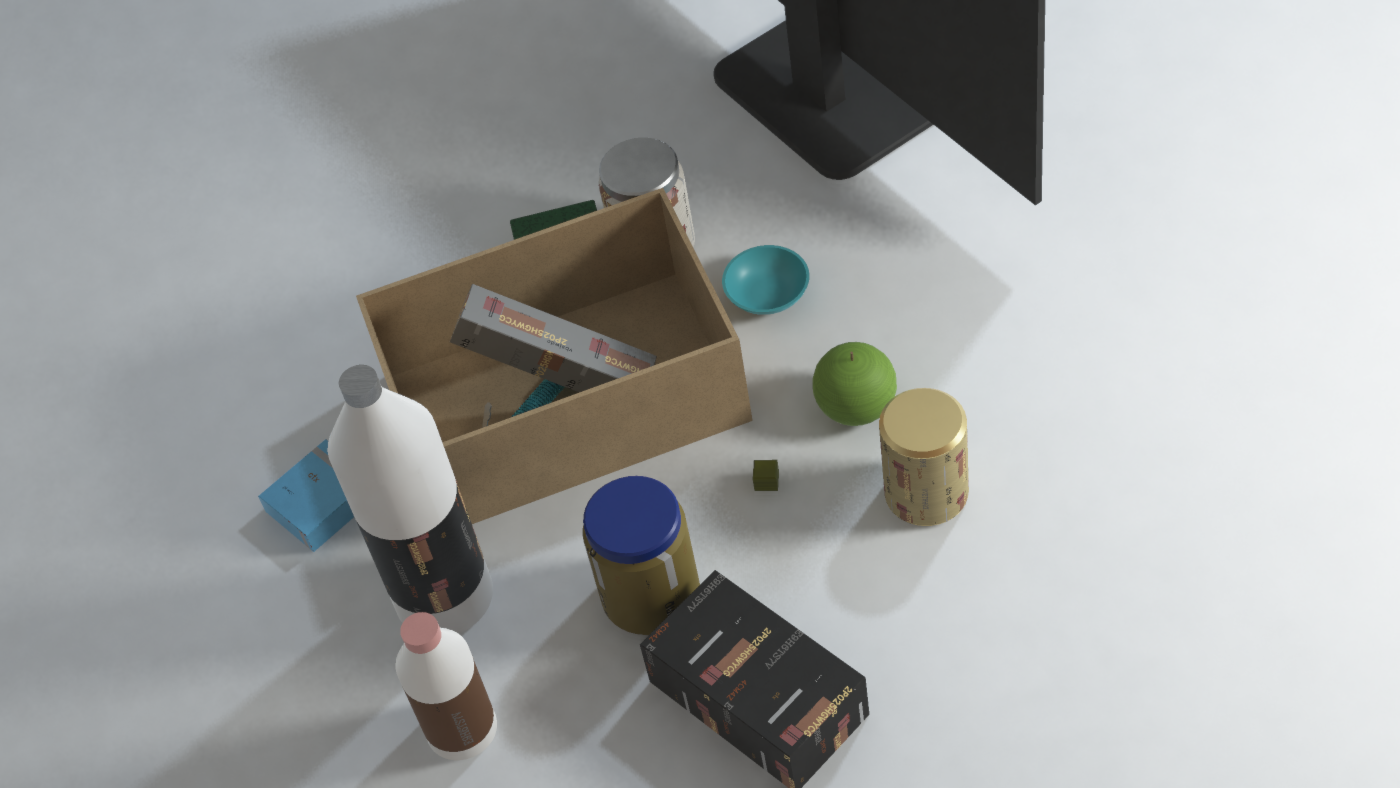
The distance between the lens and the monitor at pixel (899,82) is 2.04 m.
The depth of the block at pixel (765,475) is 1.87 m.
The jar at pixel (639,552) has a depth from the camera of 1.71 m.
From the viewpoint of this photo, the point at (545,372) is 1.91 m away.
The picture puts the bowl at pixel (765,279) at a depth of 2.03 m.
